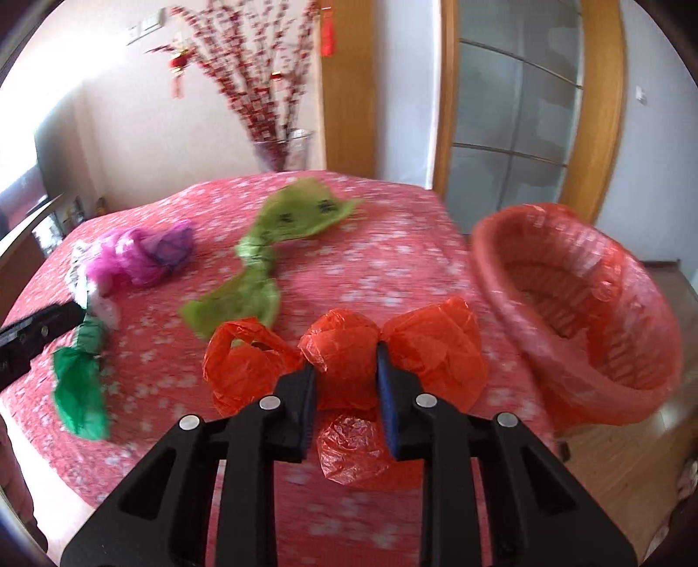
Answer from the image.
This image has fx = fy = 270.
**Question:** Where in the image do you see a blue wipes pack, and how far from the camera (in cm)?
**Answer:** I can't spot any blue wipes pack.

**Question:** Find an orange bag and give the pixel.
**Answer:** (340, 349)

